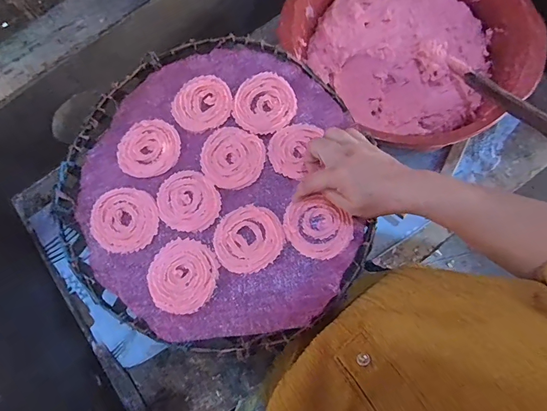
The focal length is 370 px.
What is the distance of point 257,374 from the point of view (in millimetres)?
600

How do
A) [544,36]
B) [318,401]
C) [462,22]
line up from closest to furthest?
1. [318,401]
2. [544,36]
3. [462,22]

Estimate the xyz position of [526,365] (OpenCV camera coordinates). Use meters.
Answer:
(0.163, 0.102, 0.240)

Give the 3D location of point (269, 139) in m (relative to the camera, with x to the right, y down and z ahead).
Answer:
(-0.005, -0.081, 0.459)

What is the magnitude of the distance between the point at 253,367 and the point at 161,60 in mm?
479

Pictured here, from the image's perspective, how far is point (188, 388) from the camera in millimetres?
612

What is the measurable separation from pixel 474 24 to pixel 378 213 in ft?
1.500

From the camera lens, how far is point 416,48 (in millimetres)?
598

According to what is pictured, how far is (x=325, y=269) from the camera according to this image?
1.366ft

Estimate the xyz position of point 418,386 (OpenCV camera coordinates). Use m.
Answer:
(0.108, 0.134, 0.278)

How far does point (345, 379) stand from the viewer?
1.012 feet

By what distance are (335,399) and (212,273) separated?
19.6cm

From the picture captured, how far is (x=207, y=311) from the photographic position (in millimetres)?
426

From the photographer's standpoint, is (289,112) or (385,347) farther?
(289,112)

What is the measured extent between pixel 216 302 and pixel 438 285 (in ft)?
0.776

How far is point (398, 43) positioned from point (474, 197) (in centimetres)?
35.7

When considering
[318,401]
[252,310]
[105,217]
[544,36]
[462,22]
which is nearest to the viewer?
[318,401]

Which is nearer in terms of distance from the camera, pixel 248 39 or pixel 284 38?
pixel 248 39

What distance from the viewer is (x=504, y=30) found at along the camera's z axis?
58.5 cm

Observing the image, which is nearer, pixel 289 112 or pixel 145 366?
pixel 289 112

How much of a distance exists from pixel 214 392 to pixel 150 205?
342mm

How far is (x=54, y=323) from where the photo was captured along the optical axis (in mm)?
631

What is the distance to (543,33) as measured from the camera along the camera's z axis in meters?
0.523
